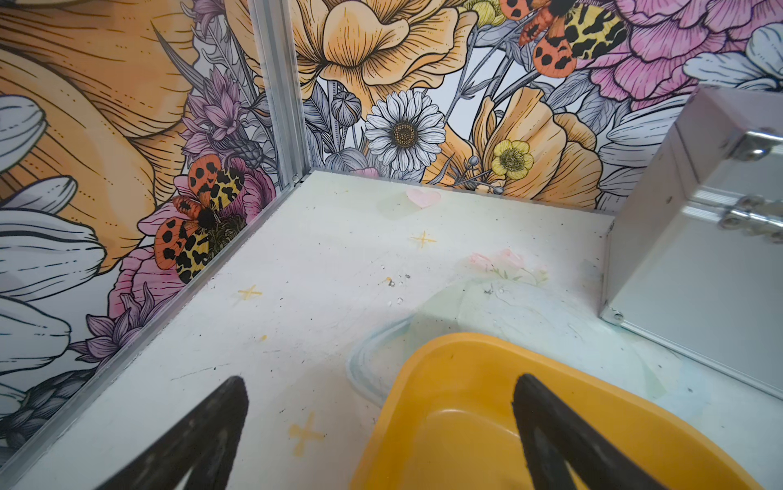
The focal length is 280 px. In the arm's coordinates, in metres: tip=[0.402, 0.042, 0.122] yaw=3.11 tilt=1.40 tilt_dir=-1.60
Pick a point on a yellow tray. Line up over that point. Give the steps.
Yellow tray: pixel (444, 441)
Where the gripper would land: (377, 446)
Gap right in the picture ≈ 0.043 m
Gap up in the picture ≈ 0.022 m
Picture right, in the arm's axes = (cos(yaw), sin(yaw)) = (cos(3.11), sin(3.11)) = (-1.000, 0.032)
Picture up, in the arm's axes = (-sin(yaw), cos(yaw)) = (-0.032, -1.000)
Move = gap right × picture right + gap up × picture up = 0.043 × (-1.000, 0.032) + 0.022 × (-0.032, -1.000) = (-0.044, -0.021) m
New position = tip + move = (0.402, 0.042) + (-0.044, -0.021) = (0.358, 0.021) m
Length of the move = √((-0.044)² + (-0.021)²) = 0.049 m
Lined up to begin with (within 0.02 m)? 0.049 ≥ 0.02, so no
